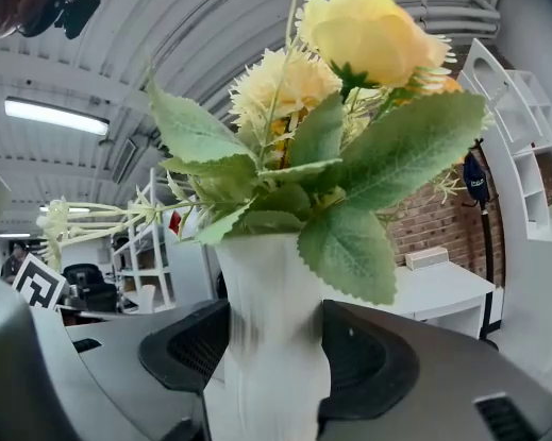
Between the white ribbed vase at (267,357) and the spot at (197,269), which is nearer the lens?

The white ribbed vase at (267,357).

Which lies at the greater depth: the spot at (131,159) or the spot at (180,261)?

The spot at (131,159).

camera to the spot at (167,312) distance pls

6.2 centimetres.

Which is closest to the camera between the spot at (314,306) and the spot at (164,334)?

The spot at (164,334).

What depth does the camera see the spot at (173,87) at?

127.2 centimetres.

In the actual world, the spot at (131,159) is how far from the white ribbed vase at (267,357)?

285.9 centimetres.

